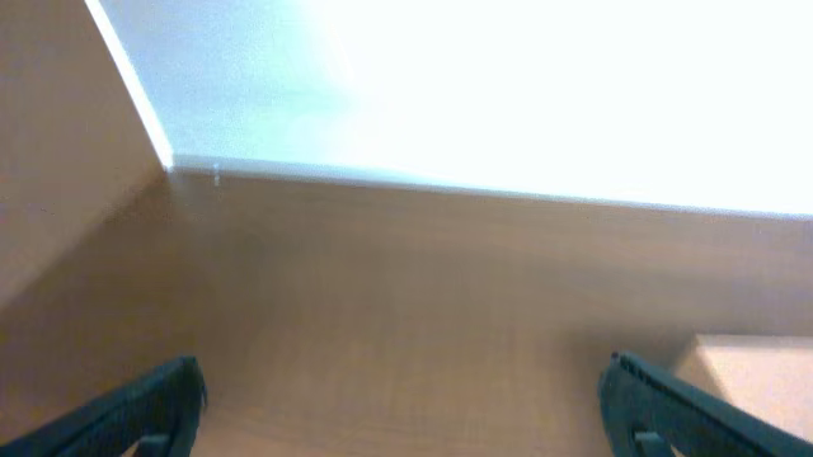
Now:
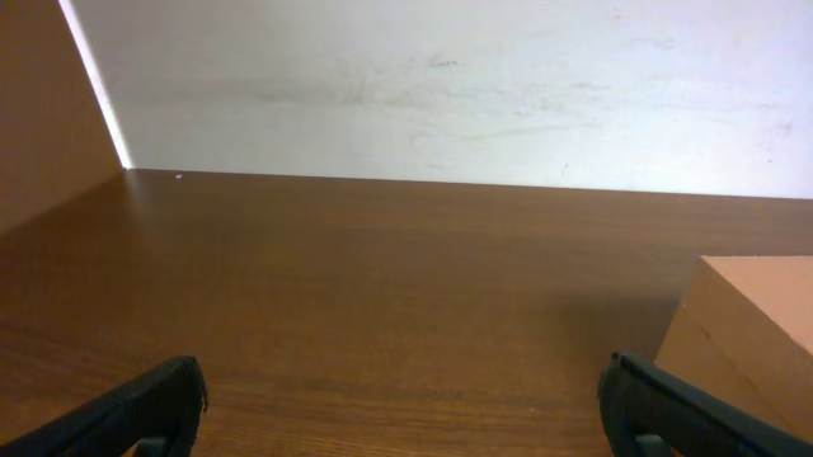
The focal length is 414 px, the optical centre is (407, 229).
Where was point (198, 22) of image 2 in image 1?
[227, 21]
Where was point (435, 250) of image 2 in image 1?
[461, 265]
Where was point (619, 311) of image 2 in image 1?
[625, 341]
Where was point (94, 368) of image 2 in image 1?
hidden
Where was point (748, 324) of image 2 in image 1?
hidden
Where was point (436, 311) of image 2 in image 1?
[461, 337]
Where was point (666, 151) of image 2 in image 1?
[697, 155]
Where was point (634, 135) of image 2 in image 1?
[666, 139]
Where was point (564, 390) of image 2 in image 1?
[567, 423]
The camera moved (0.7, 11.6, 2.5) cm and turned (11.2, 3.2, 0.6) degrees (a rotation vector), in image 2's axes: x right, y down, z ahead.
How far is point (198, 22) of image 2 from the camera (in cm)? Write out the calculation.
In image 1: (227, 21)
Lens distortion: small
Without the rotation = (227, 21) rotated by (-11.2, -3.2, -0.6) degrees = (212, 112)
Shift in y = 112 − 22 = 90 px
Pixels from centre = 112 − 229 = -117 px
Depth = (focal length × move down − pixels from centre × move ahead) / shift = (414 × 11.6 − (-117) × 2.5) / 90 = (4802.4 − (-292.5)) / 90 = 5094.9 / 90 = 56.6 cm
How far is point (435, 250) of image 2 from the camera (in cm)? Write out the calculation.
In image 1: (461, 265)
Lens distortion: small
Without the rotation = (461, 265) rotated by (-11.2, -3.2, -0.6) degrees = (440, 348)
Shift in y = 348 − 250 = 98 px
Pixels from centre = 348 − 229 = 119 px
Depth = (focal length × move down − pixels from centre × move ahead) / shift = (414 × 11.6 − 119 × 2.5) / 98 = (4802.4 − 297.5) / 98 = 4504.9 / 98 = 46.0 cm
